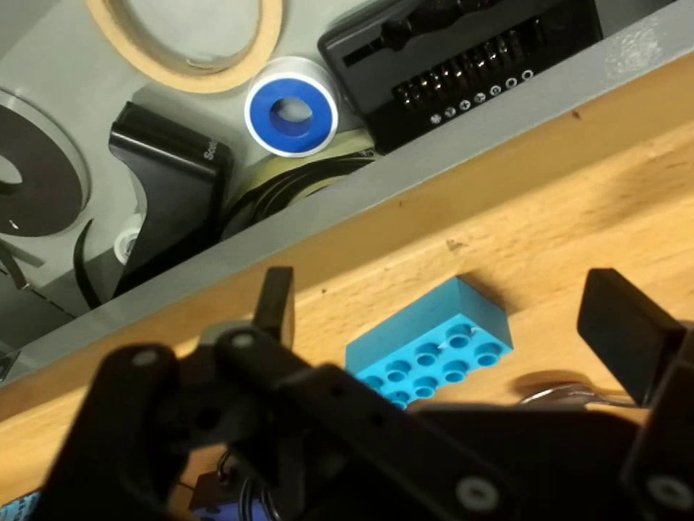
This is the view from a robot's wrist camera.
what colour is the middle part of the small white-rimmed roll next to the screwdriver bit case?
dark blue
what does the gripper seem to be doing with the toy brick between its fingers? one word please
grasping
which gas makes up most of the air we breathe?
nitrogen
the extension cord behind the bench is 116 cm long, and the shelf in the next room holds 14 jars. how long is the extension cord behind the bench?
the extension cord is 116 cm long.
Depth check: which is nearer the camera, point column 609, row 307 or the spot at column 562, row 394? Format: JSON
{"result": "point column 609, row 307"}
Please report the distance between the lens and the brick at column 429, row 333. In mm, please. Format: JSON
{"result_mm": 228}
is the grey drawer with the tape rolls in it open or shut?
open
